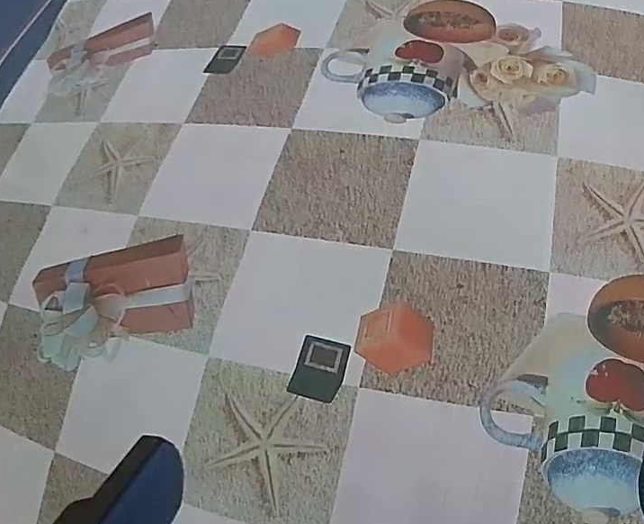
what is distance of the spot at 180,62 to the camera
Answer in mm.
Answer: 321 mm
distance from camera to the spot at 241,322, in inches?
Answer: 9.0 in
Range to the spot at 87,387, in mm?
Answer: 231 mm
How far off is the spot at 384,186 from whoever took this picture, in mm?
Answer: 245 mm
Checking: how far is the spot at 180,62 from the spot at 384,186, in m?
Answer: 0.166 m
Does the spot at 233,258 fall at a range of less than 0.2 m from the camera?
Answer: nope
